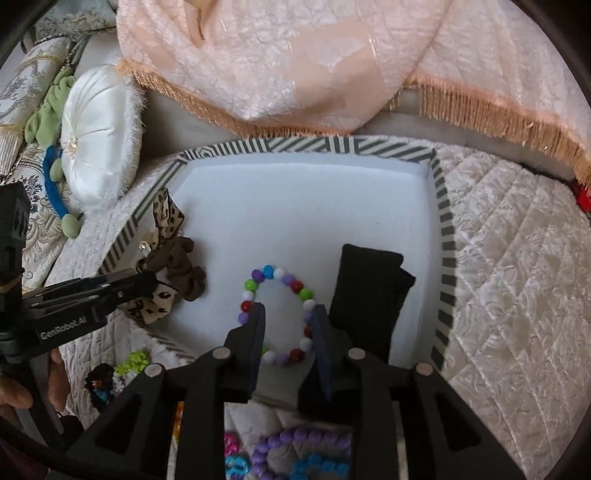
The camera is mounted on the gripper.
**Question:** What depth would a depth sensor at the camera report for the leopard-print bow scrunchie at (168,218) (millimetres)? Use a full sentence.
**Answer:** The leopard-print bow scrunchie at (168,218) sits 211 mm from the camera.

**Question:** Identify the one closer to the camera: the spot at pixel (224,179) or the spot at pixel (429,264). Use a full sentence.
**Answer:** Of the spot at pixel (224,179) and the spot at pixel (429,264), the shallower in depth is the spot at pixel (429,264).

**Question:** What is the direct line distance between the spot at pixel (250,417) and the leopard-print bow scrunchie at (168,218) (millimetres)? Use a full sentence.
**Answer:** The estimated distance from the leopard-print bow scrunchie at (168,218) to the spot at pixel (250,417) is 198 mm.

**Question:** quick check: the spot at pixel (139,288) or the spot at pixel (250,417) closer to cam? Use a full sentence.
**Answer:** Out of the spot at pixel (139,288) and the spot at pixel (250,417), closest to the camera is the spot at pixel (250,417).

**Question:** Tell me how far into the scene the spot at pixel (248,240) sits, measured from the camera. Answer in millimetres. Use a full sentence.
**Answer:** The camera sees the spot at pixel (248,240) at a depth of 203 mm.

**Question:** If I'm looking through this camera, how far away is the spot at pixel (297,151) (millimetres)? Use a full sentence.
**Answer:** The z-distance from the camera to the spot at pixel (297,151) is 232 mm.

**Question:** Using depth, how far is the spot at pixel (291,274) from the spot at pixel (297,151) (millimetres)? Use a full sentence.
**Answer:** As the crow flies, the spot at pixel (291,274) to the spot at pixel (297,151) is 143 mm.

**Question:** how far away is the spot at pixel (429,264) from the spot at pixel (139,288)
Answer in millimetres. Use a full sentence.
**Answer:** The spot at pixel (139,288) and the spot at pixel (429,264) are 221 mm apart.

